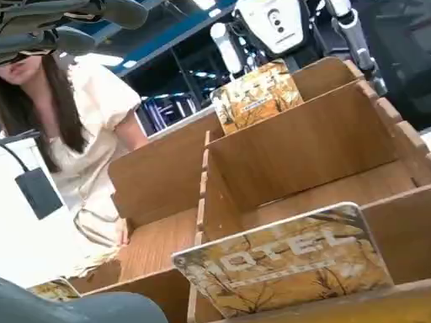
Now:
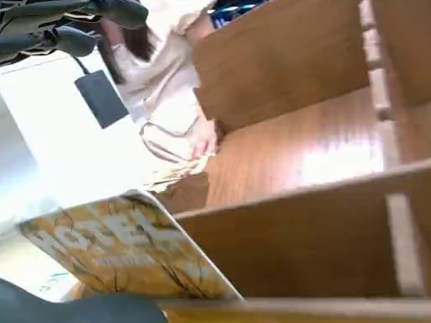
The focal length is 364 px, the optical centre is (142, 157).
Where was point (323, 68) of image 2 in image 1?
[194, 184]
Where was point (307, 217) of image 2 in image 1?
[159, 288]
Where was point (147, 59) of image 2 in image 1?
[81, 151]
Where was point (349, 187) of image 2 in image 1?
[175, 271]
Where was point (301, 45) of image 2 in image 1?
[179, 169]
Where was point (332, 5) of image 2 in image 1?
[194, 146]
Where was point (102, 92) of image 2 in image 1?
[39, 187]
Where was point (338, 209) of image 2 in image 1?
[172, 283]
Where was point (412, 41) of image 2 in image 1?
[235, 174]
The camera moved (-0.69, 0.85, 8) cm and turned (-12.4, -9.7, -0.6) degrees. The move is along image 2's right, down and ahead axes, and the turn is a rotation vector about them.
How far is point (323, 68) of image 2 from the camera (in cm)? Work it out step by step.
In image 1: (194, 184)
Lens distortion: small
With the camera's turn undone = (194, 184) rotated by (12.4, 9.7, 0.6) degrees = (260, 105)
Parallax in x = 260 - 323 = -63 px
Pixels from centre = 260 - 142 = 118 px
Depth = (focal length * move right - pixels from centre * move ahead) / parallax = (364 * (-0.69) - 118 * 8) / (-63) = (-251.16 - 944) / (-63) = -1195.16 / (-63) = 19.0 cm
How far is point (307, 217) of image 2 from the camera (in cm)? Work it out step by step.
In image 1: (159, 288)
Lens distortion: small
With the camera's turn undone = (159, 288) rotated by (12.4, 9.7, 0.6) degrees = (219, 206)
Parallax in x = 219 - 307 = -88 px
Pixels from centre = 219 - 142 = 77 px
Depth = (focal length * move right - pixels from centre * move ahead) / parallax = (364 * (-0.69) - 77 * 8) / (-88) = (-251.16 - 616) / (-88) = -867.16 / (-88) = 9.9 cm
